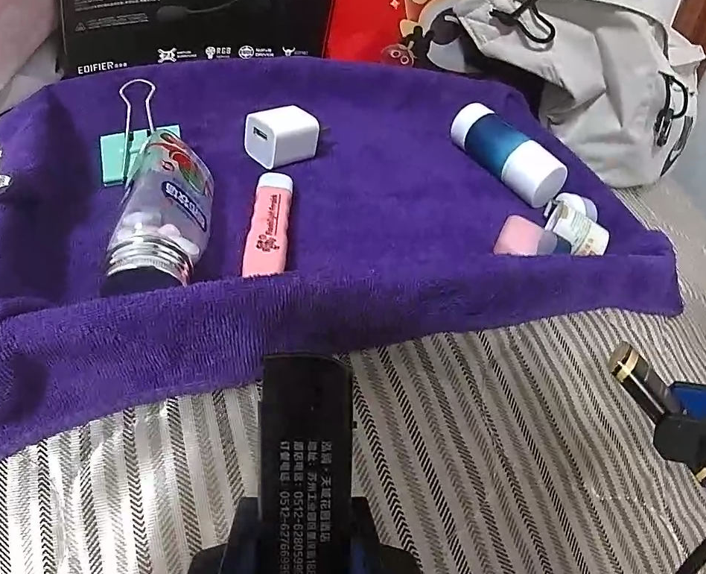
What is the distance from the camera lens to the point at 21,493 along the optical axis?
0.340 ft

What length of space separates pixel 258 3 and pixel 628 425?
370mm

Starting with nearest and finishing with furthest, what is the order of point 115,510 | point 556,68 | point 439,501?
1. point 115,510
2. point 439,501
3. point 556,68

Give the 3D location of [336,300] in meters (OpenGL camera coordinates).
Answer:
(-0.005, -0.004, -0.144)

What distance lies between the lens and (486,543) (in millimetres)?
128

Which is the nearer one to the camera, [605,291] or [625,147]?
[605,291]

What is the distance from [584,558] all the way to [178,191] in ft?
0.665

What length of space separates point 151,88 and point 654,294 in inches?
12.59

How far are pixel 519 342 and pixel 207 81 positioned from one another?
234 mm

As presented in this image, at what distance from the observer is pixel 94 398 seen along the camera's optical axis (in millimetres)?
124

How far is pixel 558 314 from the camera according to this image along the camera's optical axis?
0.694 ft

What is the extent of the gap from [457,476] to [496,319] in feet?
0.240

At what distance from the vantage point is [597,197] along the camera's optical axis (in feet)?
0.878

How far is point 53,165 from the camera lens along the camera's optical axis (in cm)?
17.7

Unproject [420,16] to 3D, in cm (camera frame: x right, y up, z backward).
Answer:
(6.1, 23.1, -33.4)

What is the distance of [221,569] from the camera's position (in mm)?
77

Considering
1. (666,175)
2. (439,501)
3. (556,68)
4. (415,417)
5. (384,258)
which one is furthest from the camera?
(666,175)

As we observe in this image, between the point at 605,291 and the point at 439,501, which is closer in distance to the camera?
the point at 439,501

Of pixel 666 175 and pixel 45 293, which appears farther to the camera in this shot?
pixel 666 175

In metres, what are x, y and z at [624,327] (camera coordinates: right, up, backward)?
(0.155, -0.014, -0.228)

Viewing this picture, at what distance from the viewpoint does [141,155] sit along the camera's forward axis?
168 mm

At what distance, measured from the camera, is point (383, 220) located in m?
0.224

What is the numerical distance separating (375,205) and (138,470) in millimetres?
166
